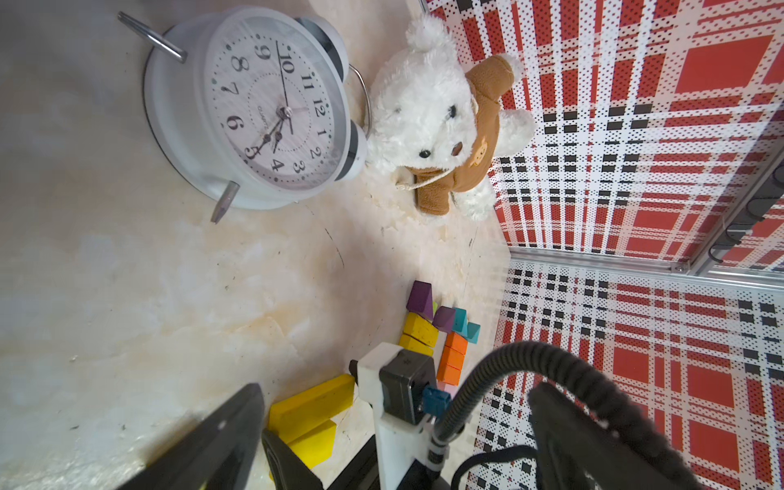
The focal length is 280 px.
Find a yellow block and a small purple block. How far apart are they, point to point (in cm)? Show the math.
Yellow block: at (298, 414), depth ≈ 23.9 cm
Small purple block: at (420, 298), depth ≈ 39.4 cm
Offset in the image plane ≈ 13.7 cm
Depth offset = 39.4 - 23.9 = 15.5 cm
Straight-line distance = sqrt(offset in the image plane^2 + depth offset^2) = sqrt(13.7^2 + 15.5^2) = 20.7 cm
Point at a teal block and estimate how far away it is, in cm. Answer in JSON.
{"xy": [472, 335], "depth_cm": 58.1}
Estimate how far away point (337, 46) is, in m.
0.189
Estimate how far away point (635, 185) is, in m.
0.576
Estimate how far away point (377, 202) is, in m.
0.325
